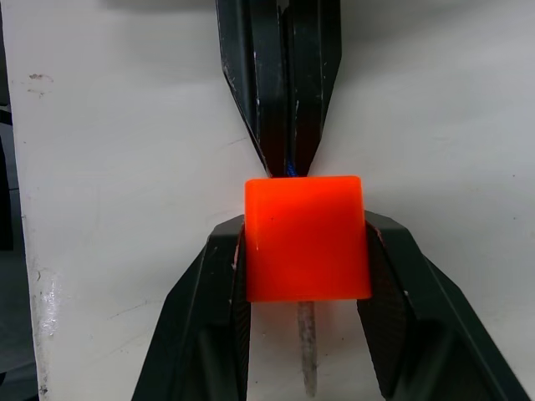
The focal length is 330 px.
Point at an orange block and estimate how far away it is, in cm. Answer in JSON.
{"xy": [305, 229], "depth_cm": 7.9}
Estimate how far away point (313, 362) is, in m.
0.084
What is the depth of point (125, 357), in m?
0.094
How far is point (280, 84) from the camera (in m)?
0.090
